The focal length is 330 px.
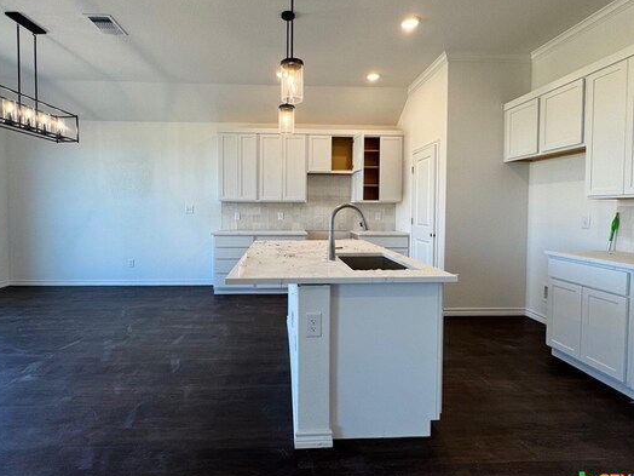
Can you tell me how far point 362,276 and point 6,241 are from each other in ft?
19.1

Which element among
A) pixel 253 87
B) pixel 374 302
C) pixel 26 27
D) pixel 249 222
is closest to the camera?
pixel 374 302

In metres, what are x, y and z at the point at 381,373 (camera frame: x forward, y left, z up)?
(1.81, -0.33, -0.71)

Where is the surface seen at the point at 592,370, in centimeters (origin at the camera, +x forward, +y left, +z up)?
(258, -197, -94)

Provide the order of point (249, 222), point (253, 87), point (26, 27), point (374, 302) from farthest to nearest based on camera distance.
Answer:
point (249, 222)
point (253, 87)
point (26, 27)
point (374, 302)

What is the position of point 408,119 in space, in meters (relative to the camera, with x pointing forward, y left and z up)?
(4.80, -1.32, 1.74)

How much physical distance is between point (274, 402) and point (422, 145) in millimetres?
3496

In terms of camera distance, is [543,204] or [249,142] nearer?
[543,204]

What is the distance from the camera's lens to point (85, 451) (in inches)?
66.6

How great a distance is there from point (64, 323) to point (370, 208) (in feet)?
14.1

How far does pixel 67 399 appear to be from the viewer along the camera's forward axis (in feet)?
6.95

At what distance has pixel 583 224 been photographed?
314cm

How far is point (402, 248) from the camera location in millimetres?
4890

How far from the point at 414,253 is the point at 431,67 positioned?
2.36 metres

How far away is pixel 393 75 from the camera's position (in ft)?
13.7

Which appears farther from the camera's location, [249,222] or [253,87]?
[249,222]

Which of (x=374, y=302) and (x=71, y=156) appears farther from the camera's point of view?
(x=71, y=156)

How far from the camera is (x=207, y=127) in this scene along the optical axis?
5063 mm

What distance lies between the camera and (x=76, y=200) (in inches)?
194

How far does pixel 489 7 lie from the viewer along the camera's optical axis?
2.70 metres

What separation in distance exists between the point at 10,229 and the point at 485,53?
22.6ft

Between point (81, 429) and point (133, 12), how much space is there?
308 centimetres

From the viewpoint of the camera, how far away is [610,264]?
2.29 m
